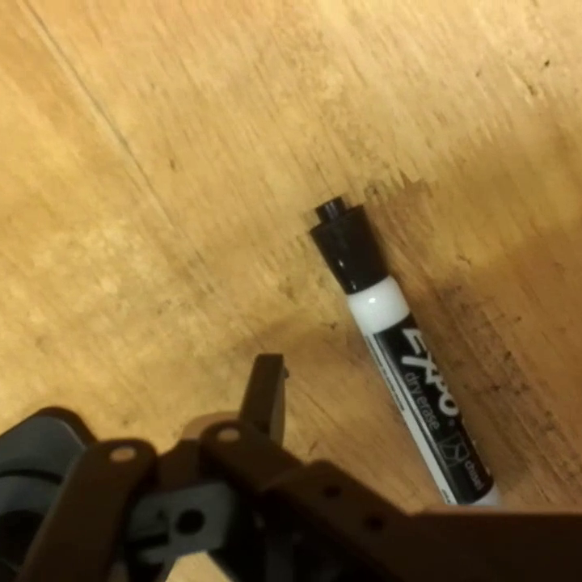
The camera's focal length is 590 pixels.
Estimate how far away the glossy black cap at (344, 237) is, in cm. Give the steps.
Real size ≈ 2.8 cm
Edge pixels: (327, 202), (369, 286)
Apparent size = √((369 - 327)² + (286 - 202)²) = 94 px
Distance = focal length · real size / apparent size = 590 · 2.8 / 94 = 17.6 cm
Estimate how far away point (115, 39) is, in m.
0.181
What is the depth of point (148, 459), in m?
0.106
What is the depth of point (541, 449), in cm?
20.2
